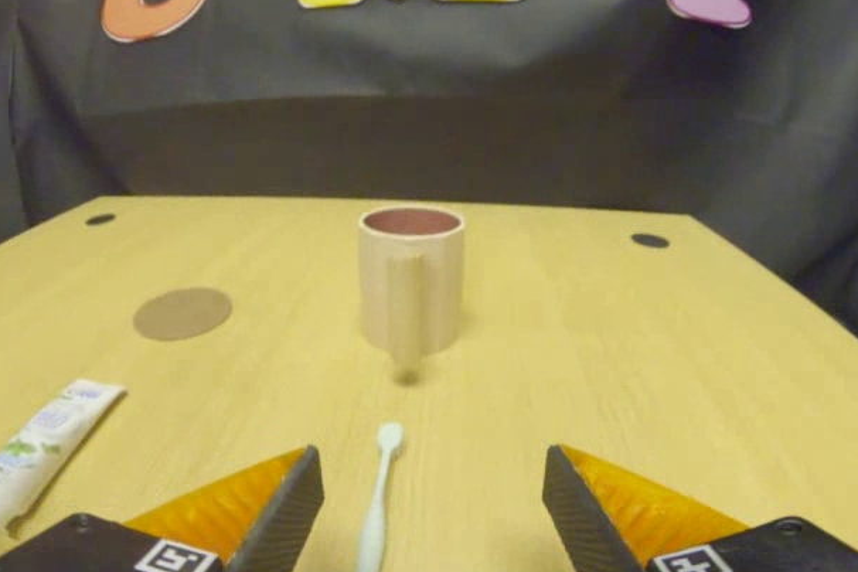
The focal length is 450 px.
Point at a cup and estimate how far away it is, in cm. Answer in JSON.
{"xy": [404, 312], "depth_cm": 27.9}
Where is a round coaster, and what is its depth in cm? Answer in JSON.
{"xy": [184, 312], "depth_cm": 36.6}
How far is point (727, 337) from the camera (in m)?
0.343
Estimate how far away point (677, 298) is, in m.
0.416
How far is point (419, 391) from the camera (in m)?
0.288
